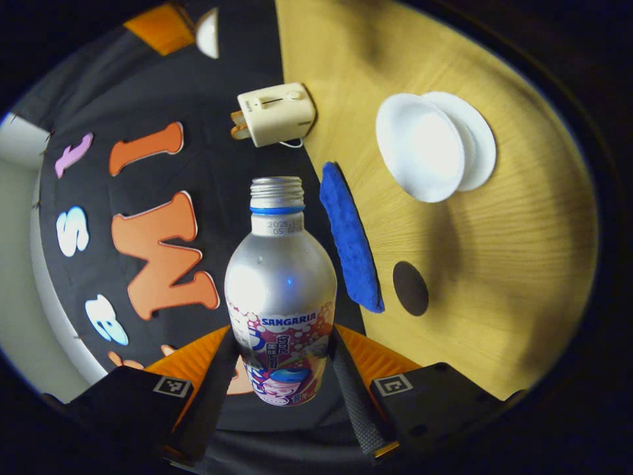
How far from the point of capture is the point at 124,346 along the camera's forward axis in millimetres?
427

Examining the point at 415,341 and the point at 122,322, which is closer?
the point at 415,341

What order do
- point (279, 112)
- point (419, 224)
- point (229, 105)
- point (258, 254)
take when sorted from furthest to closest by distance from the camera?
point (229, 105) > point (279, 112) > point (419, 224) > point (258, 254)

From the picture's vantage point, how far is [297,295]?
0.092 meters

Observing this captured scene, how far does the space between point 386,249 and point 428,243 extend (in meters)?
0.111

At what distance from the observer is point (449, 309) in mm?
187

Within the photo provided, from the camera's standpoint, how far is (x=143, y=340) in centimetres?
44.4

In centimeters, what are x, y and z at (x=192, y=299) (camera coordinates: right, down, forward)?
(-32.1, 18.8, 46.6)

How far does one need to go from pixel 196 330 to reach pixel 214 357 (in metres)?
0.526

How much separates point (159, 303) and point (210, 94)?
2.392 ft

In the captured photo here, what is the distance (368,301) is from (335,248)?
0.709 ft

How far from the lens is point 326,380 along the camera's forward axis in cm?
51.9

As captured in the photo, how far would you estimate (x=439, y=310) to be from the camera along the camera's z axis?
205mm

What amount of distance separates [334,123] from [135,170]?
628mm

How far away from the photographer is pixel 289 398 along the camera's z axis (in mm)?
110

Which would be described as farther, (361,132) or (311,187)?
(311,187)

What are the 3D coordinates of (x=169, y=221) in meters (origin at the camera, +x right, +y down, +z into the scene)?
(-0.395, -0.051, 0.468)

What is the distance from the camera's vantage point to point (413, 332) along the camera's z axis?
0.886 ft

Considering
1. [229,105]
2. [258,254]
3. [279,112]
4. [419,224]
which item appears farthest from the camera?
[229,105]

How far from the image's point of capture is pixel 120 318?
431 mm

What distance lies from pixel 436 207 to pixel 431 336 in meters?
0.182

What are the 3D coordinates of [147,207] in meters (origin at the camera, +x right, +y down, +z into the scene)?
(-0.481, -0.105, 0.460)

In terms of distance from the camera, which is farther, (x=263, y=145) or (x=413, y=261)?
(x=263, y=145)
